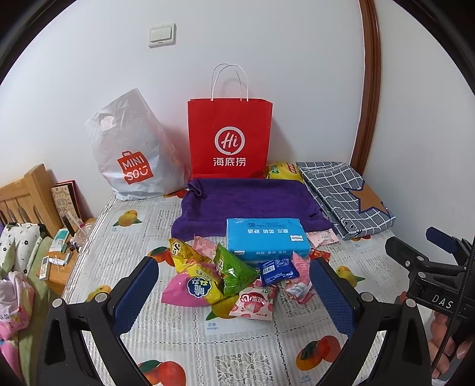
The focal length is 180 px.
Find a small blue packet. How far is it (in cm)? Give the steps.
Position in the image: (278, 269)
Endpoints: (259, 275), (294, 265)
Size in the image = √((294 - 259)² + (275 - 265)²) = 36 px
Real size ≈ 6.0 cm
Distance = focal length · real size / size in the image = 180 · 6.0 / 36 = 30.0 cm
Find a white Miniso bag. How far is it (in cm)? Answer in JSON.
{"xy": [131, 151], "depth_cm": 40.6}
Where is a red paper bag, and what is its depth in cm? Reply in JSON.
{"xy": [230, 137], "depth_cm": 48.0}
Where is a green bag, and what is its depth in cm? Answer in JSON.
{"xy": [233, 269], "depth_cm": 26.1}
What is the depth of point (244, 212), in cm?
47.4
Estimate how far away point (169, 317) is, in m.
0.24
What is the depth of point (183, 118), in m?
0.53
